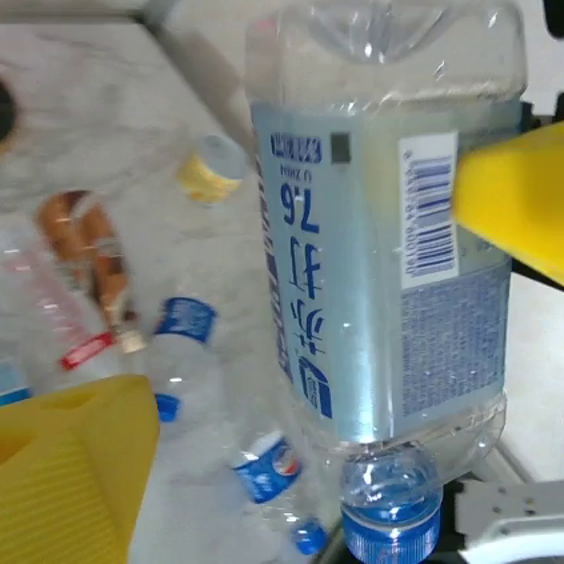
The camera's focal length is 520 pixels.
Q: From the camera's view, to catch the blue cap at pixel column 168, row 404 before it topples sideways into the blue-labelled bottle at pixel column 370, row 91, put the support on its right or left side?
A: right
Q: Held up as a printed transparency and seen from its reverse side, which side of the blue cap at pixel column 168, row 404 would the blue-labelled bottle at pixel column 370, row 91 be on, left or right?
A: left
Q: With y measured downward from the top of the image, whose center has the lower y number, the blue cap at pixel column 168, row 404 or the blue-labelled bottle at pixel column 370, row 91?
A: the blue-labelled bottle
